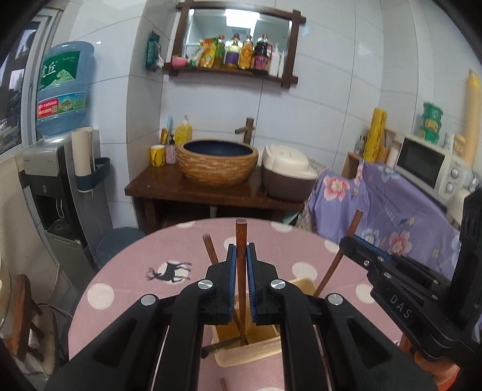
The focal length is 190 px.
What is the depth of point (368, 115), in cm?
100.4
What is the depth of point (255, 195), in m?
0.773
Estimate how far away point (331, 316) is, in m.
0.056
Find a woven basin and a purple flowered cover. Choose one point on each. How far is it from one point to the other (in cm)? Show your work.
Woven basin: pixel (206, 162), depth ~ 69.8 cm
Purple flowered cover: pixel (397, 226), depth ~ 65.0 cm
Offset in the image plane ~ 92.8 cm
Depth offset = 69.8 - 65.0 = 4.8 cm
Total distance = sqrt(offset in the image plane**2 + depth offset**2) = sqrt(92.8**2 + 4.8**2) = 92.9 cm
